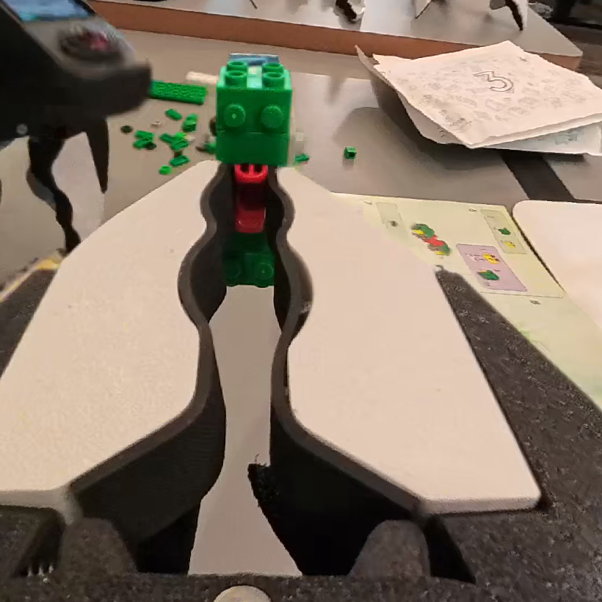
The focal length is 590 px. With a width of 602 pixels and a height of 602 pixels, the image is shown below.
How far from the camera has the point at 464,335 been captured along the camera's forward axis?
8.7 cm

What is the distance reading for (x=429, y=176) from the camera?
53.0 cm

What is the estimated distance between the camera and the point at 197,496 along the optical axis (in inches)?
3.19

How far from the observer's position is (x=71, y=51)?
0.663 ft

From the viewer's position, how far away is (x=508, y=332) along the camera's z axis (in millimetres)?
89
